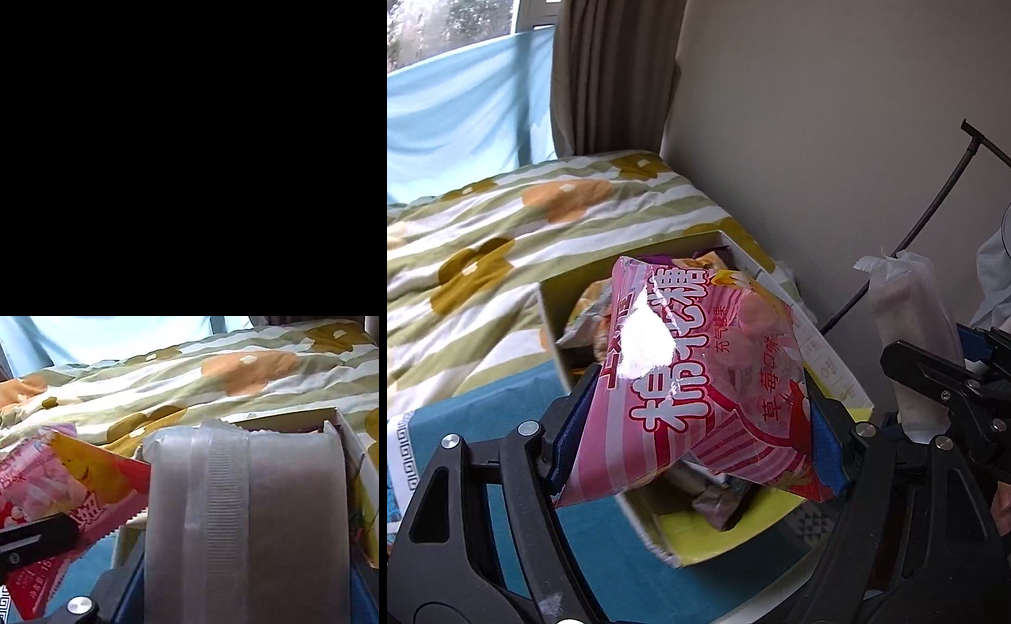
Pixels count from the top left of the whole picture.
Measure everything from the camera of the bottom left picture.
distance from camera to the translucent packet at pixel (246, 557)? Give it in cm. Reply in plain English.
Maybe 9.4cm.
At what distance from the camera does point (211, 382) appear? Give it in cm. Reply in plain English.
98.2cm from the camera.
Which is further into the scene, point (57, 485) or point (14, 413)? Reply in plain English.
That would be point (14, 413).
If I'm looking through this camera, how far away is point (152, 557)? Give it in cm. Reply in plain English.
Looks like 9.9cm.
